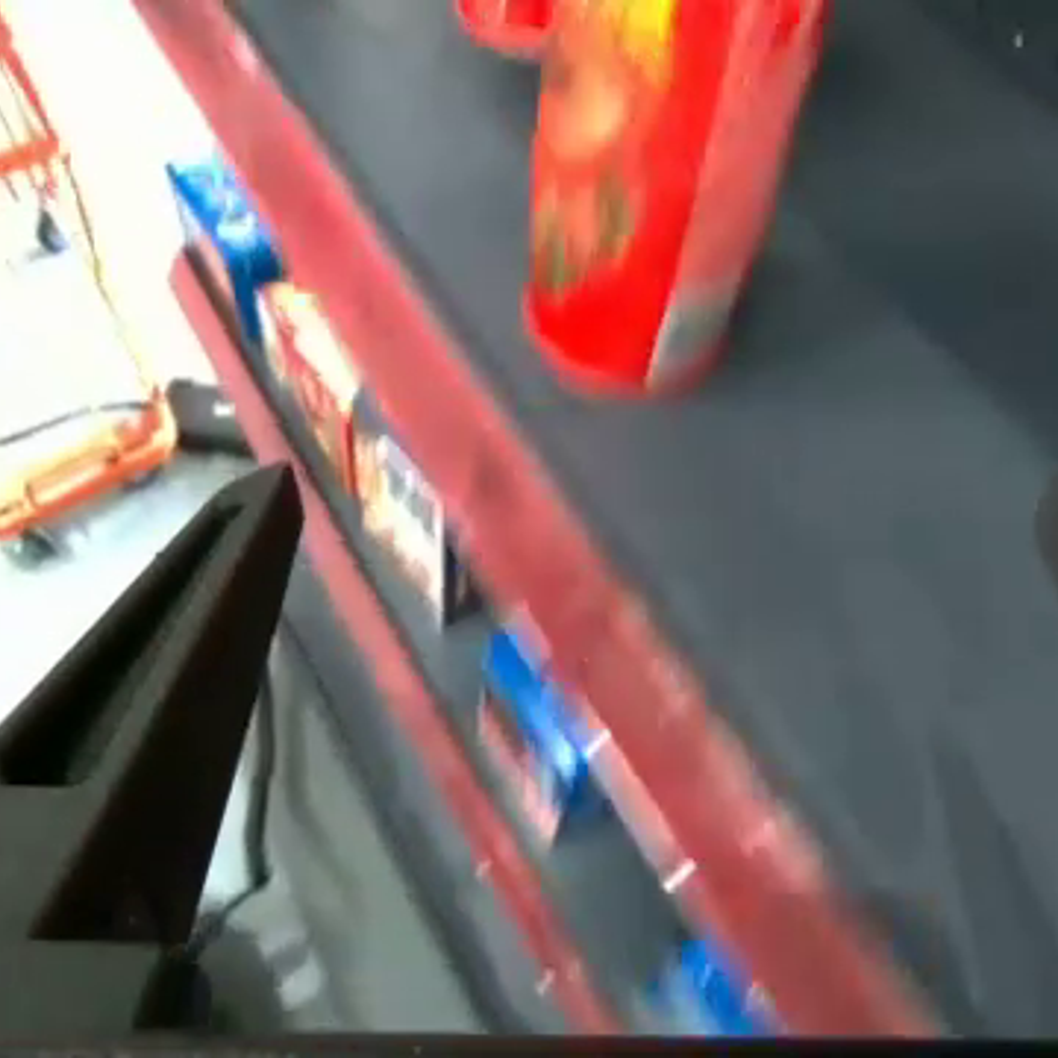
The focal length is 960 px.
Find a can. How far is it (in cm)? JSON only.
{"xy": [674, 77], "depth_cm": 22.1}
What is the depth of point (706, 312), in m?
0.28
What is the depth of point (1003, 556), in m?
0.29
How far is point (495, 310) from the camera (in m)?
0.31
